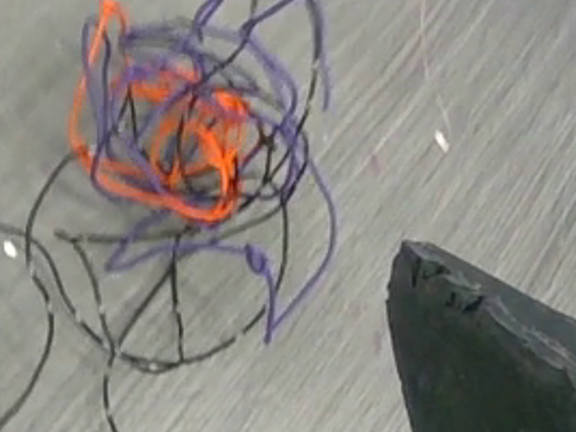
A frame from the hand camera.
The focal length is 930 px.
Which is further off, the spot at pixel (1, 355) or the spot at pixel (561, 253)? The spot at pixel (561, 253)
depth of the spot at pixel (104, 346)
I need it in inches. 12.4 inches
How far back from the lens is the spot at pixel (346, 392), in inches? 13.7 inches
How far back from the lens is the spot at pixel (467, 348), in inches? 4.7 inches
